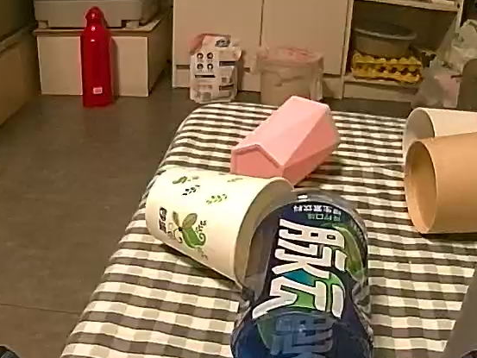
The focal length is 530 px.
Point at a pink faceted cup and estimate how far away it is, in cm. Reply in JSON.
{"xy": [287, 140], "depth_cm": 42.2}
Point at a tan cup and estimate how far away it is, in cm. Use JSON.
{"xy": [473, 183], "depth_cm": 35.7}
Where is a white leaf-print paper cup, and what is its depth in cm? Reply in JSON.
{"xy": [210, 222], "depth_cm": 31.2}
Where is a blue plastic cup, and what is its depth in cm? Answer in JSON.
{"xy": [304, 304], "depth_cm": 22.7}
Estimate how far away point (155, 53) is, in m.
2.090
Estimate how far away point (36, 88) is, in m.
2.069
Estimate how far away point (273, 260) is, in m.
0.260
